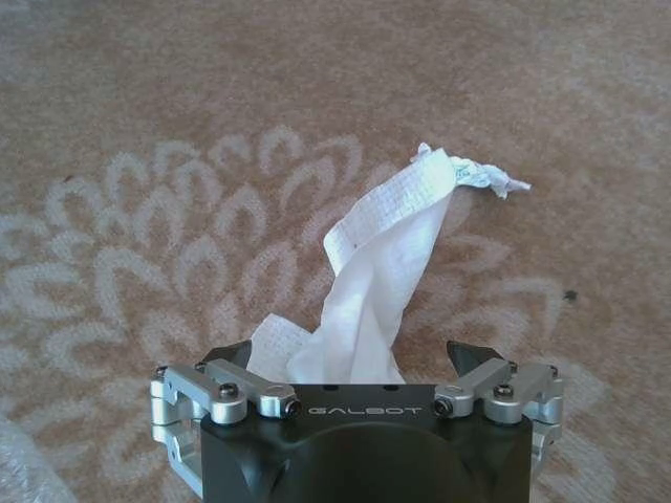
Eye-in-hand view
- pixel (84, 108) vs the crumpled white paper scrap at pixel (382, 274) closest: the crumpled white paper scrap at pixel (382, 274)
- range to pixel (450, 319): 25.4cm
- z offset pixel (235, 57) from pixel (582, 346): 15.9cm
- point-to-point distance the crumpled white paper scrap at pixel (382, 274)–pixel (214, 183): 16.4cm
